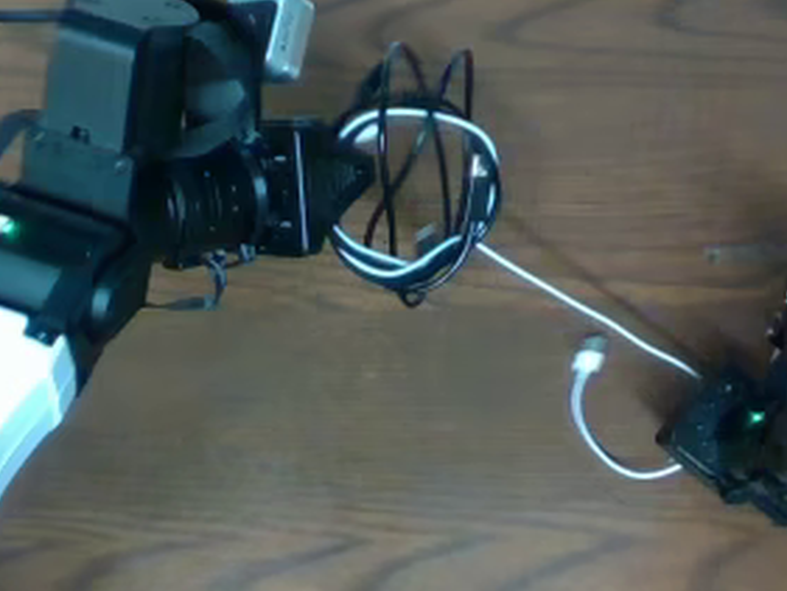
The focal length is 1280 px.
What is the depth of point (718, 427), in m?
0.816
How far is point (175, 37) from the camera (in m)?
0.532
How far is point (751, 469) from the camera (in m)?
0.781
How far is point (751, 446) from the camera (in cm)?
77.4
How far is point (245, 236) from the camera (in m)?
0.630
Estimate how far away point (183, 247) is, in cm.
60.4
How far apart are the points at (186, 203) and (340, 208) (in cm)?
11.9
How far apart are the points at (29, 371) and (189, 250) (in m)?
0.150
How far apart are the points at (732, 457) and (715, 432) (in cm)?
2.3
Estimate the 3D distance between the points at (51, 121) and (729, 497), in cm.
52.9
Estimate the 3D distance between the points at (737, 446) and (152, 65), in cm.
45.7
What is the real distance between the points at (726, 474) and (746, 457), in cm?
3.6
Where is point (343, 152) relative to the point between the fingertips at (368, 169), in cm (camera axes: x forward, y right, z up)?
-3.0, -1.6, 0.4
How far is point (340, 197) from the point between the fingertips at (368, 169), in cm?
3.9
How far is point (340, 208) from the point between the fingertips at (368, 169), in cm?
4.2
